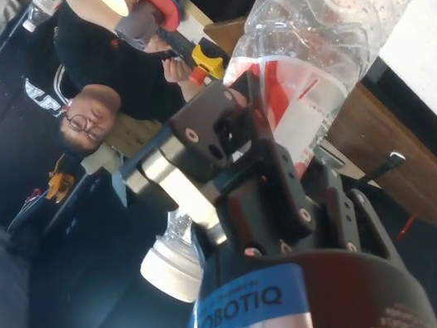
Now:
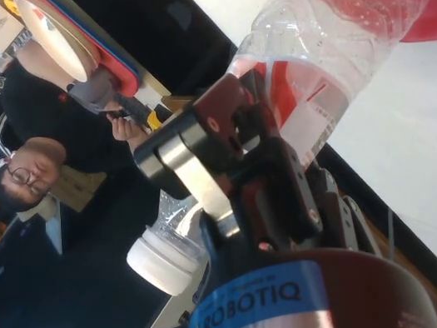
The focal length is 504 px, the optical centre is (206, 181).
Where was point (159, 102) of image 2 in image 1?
[203, 35]
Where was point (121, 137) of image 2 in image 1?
[173, 79]
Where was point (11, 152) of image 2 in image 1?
[69, 101]
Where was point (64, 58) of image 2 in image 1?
out of view
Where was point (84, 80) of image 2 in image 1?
[126, 14]
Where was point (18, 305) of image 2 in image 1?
[89, 254]
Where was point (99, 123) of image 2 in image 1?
[151, 66]
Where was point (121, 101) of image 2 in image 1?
[168, 39]
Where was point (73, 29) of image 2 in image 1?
out of view
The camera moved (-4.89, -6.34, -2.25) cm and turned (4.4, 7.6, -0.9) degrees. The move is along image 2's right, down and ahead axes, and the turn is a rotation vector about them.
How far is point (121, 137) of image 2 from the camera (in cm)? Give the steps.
Same point in image 1: (173, 79)
Lens distortion: small
Corrected for the turn = (173, 79) rotated by (-4.4, -7.6, 0.9) degrees = (107, 116)
Parallax in y = 116 - 137 = -21 px
Pixels from centre = 116 - 181 = -65 px
Depth = (focal length · move down - pixels from centre · move ahead) / parallax = (504 · (-6.34) - (-65) · (-2.25)) / (-21) = (-3195.36 - 146.25) / (-21) = -3341.61 / (-21) = 159.1 cm
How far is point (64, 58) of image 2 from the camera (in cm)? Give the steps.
Same point in image 1: out of view, so can't triangulate
Depth ≈ 118.1 cm
